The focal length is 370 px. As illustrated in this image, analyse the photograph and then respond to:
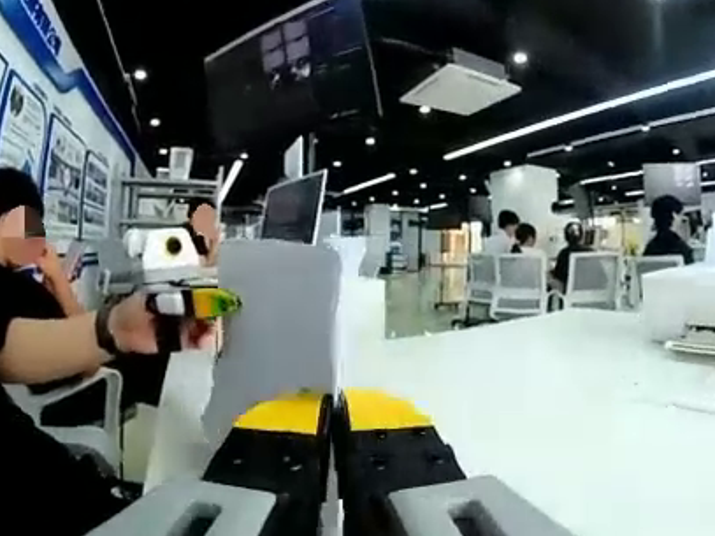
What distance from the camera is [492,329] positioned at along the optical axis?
0.868 m

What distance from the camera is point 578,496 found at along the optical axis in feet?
0.727

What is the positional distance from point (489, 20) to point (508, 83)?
66.6 cm

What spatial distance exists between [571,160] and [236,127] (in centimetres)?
577.9

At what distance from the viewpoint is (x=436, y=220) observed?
5.113 m

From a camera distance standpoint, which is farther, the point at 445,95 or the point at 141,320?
the point at 445,95

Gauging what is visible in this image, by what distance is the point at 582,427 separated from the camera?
336mm

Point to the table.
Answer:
(647, 456)

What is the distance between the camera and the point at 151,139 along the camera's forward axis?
494.2 cm

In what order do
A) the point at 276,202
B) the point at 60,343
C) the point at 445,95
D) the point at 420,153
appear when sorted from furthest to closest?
the point at 420,153, the point at 445,95, the point at 276,202, the point at 60,343

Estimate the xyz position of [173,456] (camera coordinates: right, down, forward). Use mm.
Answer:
(-169, 185, 288)

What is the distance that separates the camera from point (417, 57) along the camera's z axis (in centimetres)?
300.8

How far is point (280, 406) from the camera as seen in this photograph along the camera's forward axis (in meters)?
0.103

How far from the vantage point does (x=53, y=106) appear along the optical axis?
1.805 metres

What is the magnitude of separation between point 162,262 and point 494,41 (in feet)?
11.223

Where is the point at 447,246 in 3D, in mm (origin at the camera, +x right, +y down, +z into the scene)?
(1245, -276, 5042)

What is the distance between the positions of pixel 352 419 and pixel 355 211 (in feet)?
17.258

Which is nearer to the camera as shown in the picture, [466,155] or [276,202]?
[276,202]
